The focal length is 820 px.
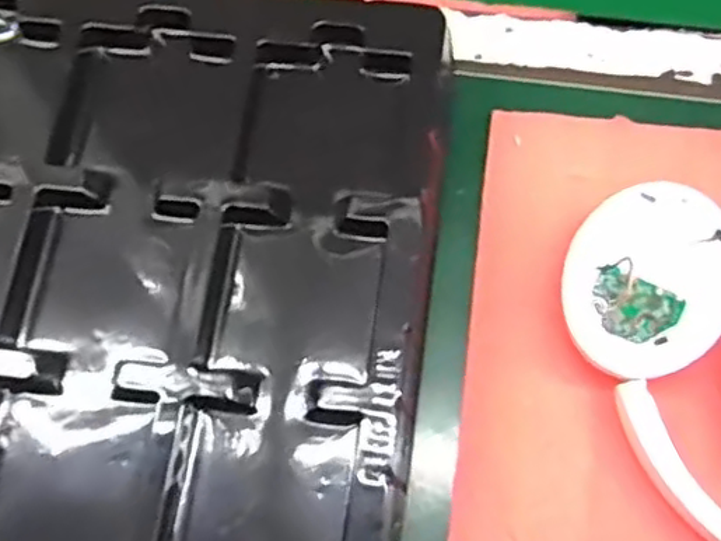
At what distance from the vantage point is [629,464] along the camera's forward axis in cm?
37.1

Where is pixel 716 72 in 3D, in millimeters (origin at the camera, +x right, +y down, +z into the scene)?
(198, -111, 441)

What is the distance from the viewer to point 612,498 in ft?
1.208

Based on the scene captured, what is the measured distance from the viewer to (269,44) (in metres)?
0.420

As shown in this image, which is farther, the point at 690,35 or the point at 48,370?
the point at 690,35

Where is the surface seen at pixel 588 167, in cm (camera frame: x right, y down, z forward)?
(12.1, -5.5, 42.7)

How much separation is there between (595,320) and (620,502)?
8.6cm

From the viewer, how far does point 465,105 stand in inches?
17.55

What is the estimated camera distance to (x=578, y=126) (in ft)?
1.416

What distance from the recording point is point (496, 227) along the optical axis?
41.9 centimetres

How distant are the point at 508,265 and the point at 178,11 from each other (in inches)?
8.11

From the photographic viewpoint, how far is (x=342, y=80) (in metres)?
0.428

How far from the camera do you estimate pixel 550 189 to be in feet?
1.397

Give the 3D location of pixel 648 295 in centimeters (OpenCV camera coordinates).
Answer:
(14.1, 1.2, 39.0)

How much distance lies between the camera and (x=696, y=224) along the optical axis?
1.247 ft

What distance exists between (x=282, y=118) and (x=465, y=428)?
18.5 cm

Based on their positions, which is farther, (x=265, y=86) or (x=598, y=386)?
(x=265, y=86)

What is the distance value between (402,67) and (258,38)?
72mm

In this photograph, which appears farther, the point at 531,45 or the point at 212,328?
the point at 531,45

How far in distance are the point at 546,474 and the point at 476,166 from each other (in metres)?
0.164

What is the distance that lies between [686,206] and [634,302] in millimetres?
52
